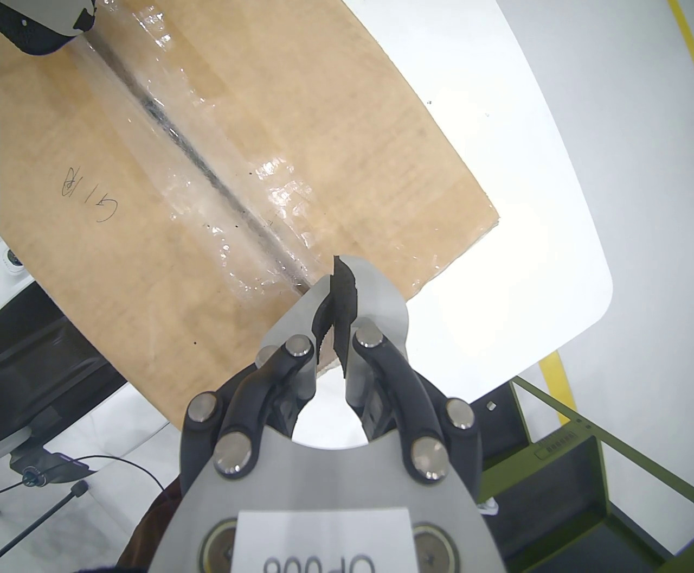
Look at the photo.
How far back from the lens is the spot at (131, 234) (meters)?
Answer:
Estimated at 0.136 meters.
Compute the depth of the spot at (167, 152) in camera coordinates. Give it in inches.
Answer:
Roughly 5.3 inches from the viewpoint.
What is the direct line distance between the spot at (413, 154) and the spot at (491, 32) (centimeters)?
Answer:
Estimated: 32.1 centimeters.
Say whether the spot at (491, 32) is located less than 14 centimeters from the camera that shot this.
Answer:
Nope.
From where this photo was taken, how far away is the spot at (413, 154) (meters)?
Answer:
0.147 meters from the camera.
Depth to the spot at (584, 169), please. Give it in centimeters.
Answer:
The camera is 97.9 centimeters from the spot at (584, 169).
